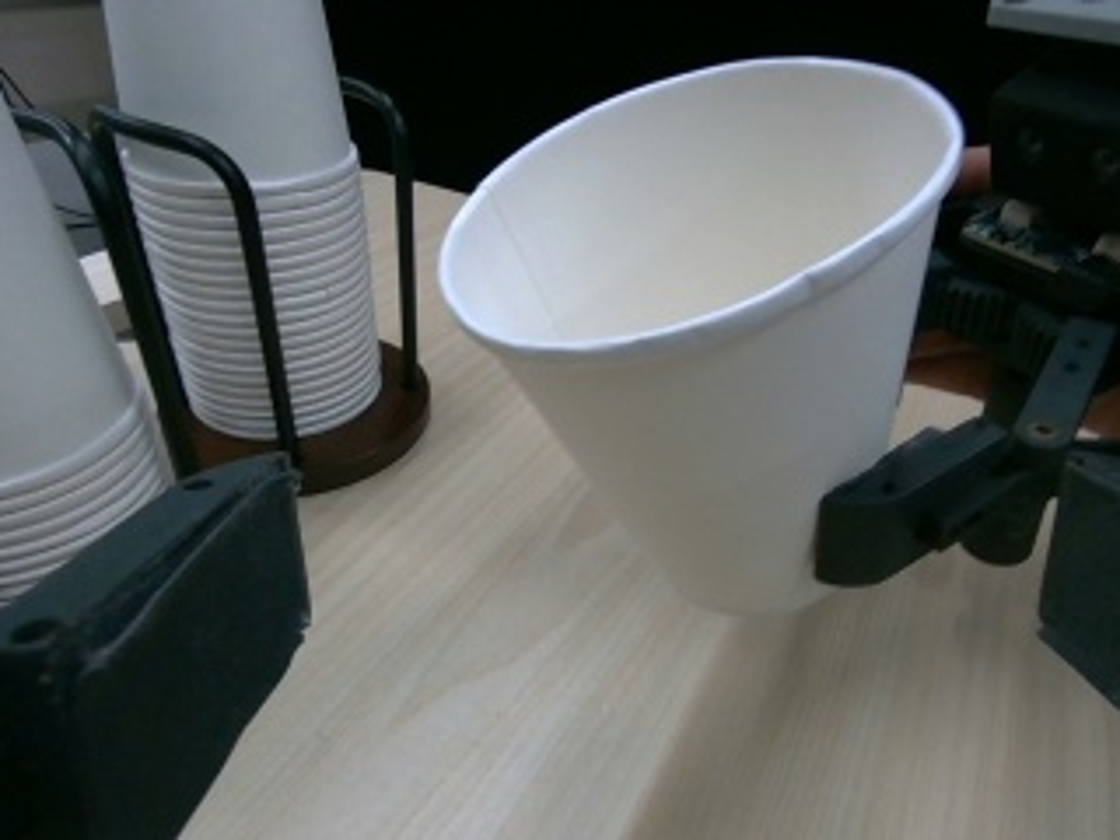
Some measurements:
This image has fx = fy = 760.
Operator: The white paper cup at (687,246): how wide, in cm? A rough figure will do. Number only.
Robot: 8
